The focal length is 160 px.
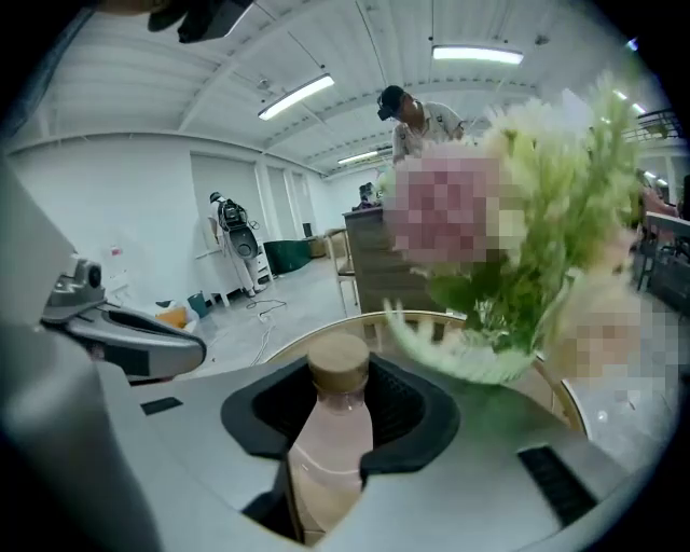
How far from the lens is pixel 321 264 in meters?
3.206

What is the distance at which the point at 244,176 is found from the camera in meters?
2.752

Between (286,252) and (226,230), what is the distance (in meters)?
1.298

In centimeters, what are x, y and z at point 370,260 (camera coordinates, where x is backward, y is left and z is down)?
(-78.2, -12.9, -5.4)

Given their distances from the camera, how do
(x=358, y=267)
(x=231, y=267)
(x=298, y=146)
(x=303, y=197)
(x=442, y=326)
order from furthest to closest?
(x=303, y=197)
(x=298, y=146)
(x=231, y=267)
(x=358, y=267)
(x=442, y=326)

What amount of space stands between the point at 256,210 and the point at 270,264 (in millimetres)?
1233

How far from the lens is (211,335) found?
1257 millimetres

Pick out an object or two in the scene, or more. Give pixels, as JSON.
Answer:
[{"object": "small container", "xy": [322, 458]}, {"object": "round tan cap", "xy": [339, 364]}]

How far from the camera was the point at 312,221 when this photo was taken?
186.55 inches

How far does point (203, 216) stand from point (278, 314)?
2109 mm

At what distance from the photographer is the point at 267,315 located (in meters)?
1.508

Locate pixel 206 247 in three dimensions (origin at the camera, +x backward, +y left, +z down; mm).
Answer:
(-2033, 2098, -367)

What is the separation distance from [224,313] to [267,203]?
98.82 inches

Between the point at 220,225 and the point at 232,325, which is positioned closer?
the point at 232,325

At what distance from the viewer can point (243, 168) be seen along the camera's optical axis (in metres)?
2.702

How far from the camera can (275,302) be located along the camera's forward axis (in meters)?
1.799

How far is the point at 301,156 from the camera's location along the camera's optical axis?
12.626ft

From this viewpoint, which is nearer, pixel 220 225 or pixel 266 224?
pixel 220 225
